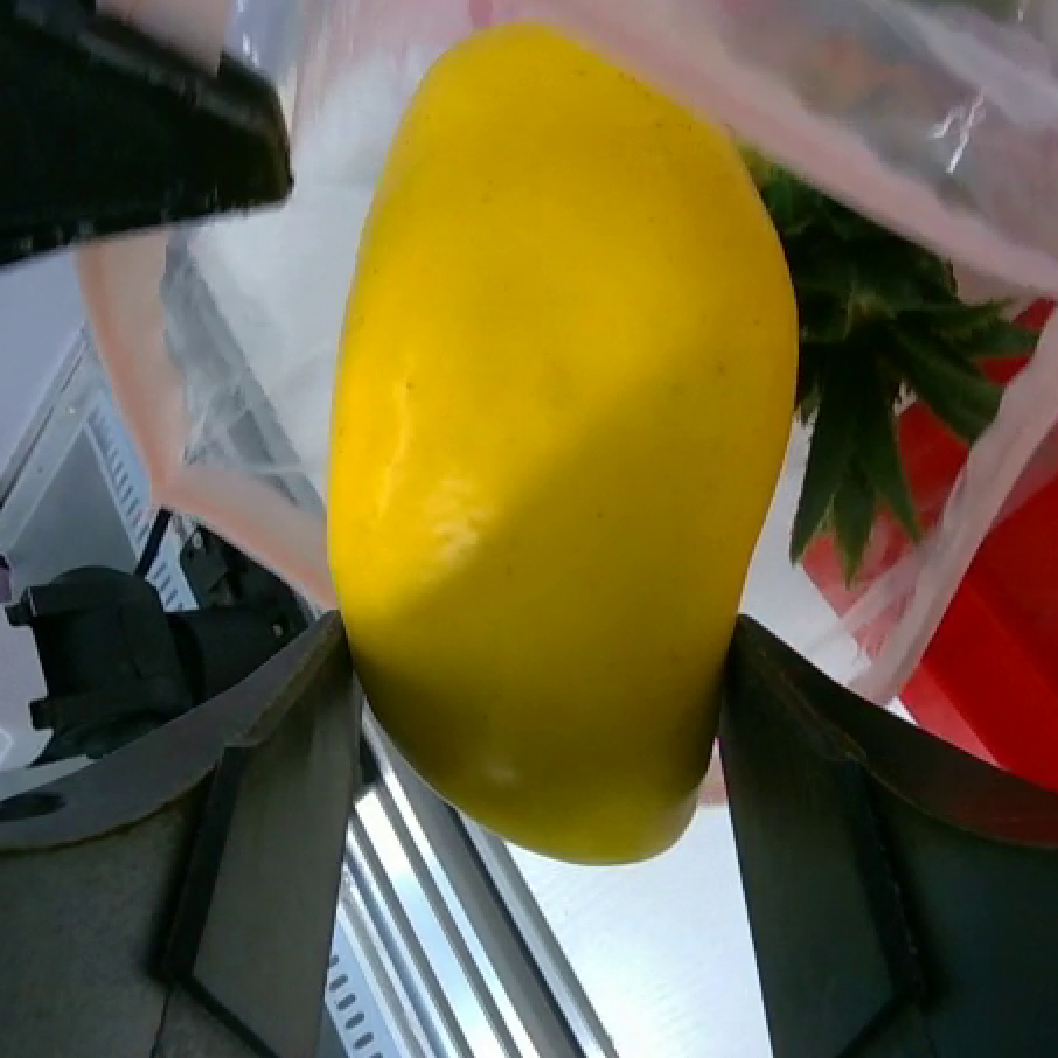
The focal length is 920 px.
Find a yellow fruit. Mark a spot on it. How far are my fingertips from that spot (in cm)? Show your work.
Where the fingertips would meet: at (540, 627), depth ~ 14.9 cm
Yellow fruit: at (554, 428), depth ~ 10.7 cm
Ahead = object depth - fingertip depth = 10.7 - 14.9 = -4.2 cm
Right of the fingertips ~ 0.2 cm
Down from the fingertips ~ -2.9 cm
Distance = sqrt(ahead**2 + right**2 + down**2) = sqrt((-4.2)**2 + 0.2**2 + (-2.9)**2) = 5.1 cm
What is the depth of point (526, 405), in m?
0.107
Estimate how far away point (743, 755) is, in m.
0.121
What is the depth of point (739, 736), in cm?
12.4
